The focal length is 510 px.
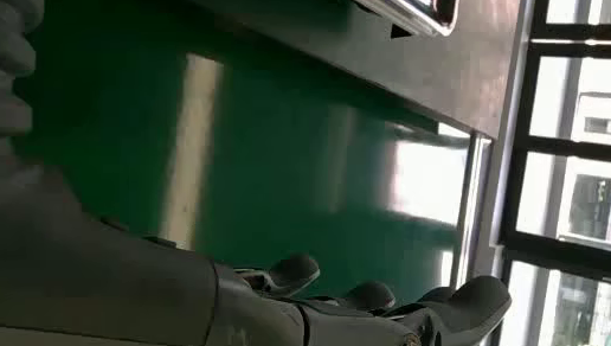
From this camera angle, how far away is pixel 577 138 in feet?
5.88

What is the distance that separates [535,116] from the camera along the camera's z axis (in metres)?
1.88

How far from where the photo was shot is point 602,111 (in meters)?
1.74

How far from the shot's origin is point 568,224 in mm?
1804

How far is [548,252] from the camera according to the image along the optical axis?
70.11 inches

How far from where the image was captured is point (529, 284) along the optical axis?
1891mm

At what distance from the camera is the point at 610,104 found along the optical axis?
1.72 meters

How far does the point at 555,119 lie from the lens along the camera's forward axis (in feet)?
6.04

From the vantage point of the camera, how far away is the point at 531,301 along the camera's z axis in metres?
1.89
